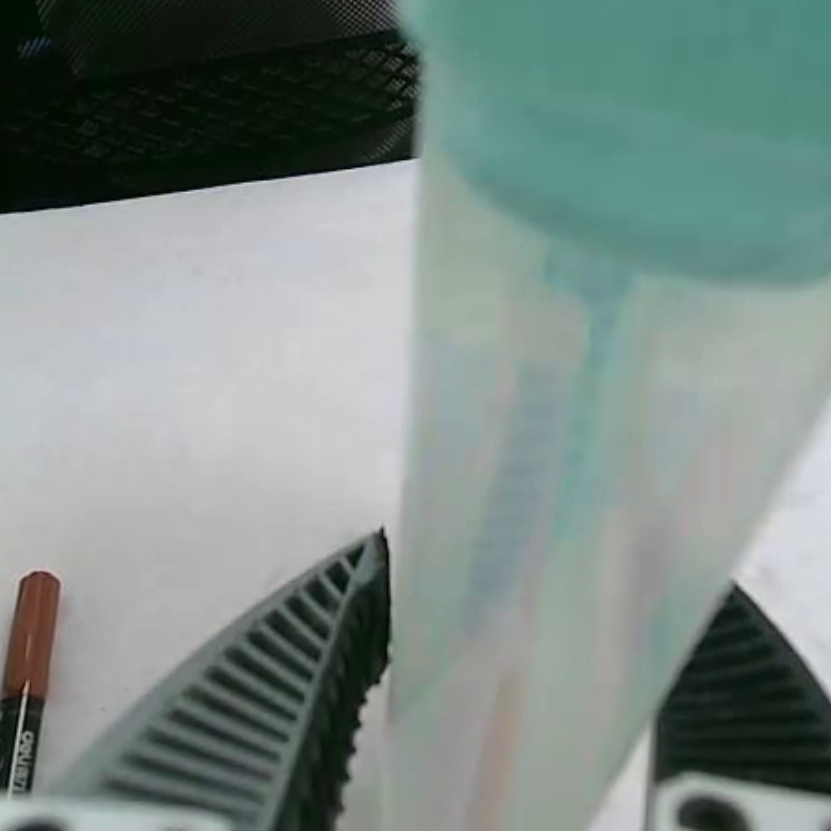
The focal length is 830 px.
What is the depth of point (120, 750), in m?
0.08
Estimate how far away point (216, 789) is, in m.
0.08
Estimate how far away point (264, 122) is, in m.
0.69
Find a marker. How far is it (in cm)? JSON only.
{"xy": [34, 627], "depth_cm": 22.8}
